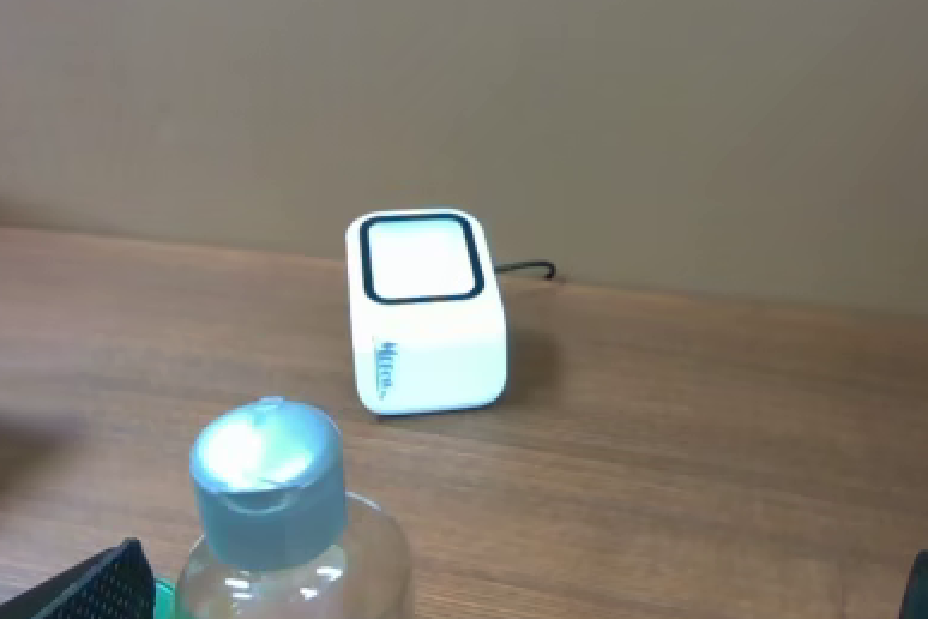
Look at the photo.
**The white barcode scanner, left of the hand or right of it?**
left

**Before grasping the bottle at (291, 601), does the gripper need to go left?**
yes

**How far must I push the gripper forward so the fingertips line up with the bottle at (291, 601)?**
5.4cm

